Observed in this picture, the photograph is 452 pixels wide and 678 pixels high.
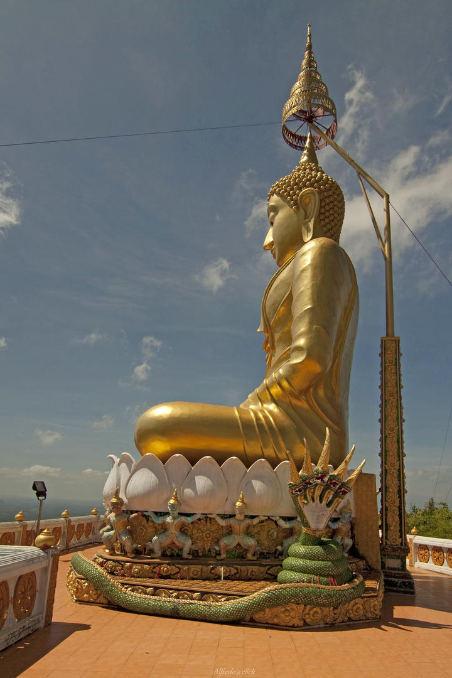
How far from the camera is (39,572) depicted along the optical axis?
4.99 meters

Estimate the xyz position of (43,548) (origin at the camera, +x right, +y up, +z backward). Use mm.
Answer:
(-2040, -2334, -5148)

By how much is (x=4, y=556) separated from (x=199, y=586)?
2.34m

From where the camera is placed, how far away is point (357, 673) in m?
4.05

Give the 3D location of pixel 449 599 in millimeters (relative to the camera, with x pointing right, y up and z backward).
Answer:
(3541, -4126, -7305)

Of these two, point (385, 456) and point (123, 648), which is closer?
point (123, 648)

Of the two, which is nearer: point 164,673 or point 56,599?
point 164,673

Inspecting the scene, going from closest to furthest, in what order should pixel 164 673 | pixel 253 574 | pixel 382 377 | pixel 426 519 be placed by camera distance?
pixel 164 673 → pixel 253 574 → pixel 382 377 → pixel 426 519

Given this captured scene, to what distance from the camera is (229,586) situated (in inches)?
227

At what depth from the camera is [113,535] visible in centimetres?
663

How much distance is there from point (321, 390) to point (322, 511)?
2.48 m

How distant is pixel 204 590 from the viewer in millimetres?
5555

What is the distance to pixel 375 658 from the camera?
4414 mm

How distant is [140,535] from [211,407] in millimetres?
2127

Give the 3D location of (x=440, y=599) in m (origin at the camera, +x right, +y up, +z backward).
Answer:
(3.37, -4.10, -7.26)

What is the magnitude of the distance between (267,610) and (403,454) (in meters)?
4.25

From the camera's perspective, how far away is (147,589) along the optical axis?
5742 mm

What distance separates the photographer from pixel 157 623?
5.34 meters

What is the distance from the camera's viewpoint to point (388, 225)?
31.8 ft

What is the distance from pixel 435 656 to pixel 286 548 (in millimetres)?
2247

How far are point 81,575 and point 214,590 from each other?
6.36 ft

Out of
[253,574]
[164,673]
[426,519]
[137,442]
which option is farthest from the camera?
[426,519]
